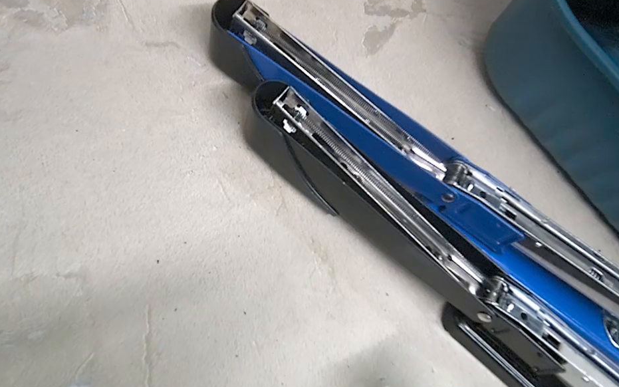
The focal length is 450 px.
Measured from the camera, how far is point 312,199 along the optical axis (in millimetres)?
228

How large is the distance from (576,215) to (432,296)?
4.95 inches

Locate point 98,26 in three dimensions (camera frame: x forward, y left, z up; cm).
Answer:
(22.0, 10.7, 7.8)

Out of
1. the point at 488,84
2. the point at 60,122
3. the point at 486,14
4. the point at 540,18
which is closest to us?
the point at 60,122

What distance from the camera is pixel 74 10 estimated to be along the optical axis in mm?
218

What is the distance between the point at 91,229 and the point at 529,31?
25.2 cm

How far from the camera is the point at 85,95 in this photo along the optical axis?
0.204 metres

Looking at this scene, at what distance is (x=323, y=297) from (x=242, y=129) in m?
0.088

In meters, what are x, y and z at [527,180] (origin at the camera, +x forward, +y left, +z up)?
(0.290, -0.133, 0.007)

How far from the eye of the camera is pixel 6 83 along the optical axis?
19.2cm

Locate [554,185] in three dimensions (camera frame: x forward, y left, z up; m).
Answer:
(0.297, -0.152, 0.004)

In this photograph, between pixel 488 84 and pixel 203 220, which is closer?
pixel 203 220

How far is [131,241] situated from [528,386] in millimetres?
199

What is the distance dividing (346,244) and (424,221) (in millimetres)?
39

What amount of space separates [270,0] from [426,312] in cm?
18.6

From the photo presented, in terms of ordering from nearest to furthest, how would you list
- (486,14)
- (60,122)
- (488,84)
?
1. (60,122)
2. (488,84)
3. (486,14)

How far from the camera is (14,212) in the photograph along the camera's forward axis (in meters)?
0.174

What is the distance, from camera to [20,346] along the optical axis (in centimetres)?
15.8

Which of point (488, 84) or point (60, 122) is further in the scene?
point (488, 84)

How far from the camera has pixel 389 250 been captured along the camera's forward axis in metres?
0.217

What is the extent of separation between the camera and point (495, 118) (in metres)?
0.300

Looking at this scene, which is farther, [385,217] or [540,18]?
[540,18]

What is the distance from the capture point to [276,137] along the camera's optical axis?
20.9cm
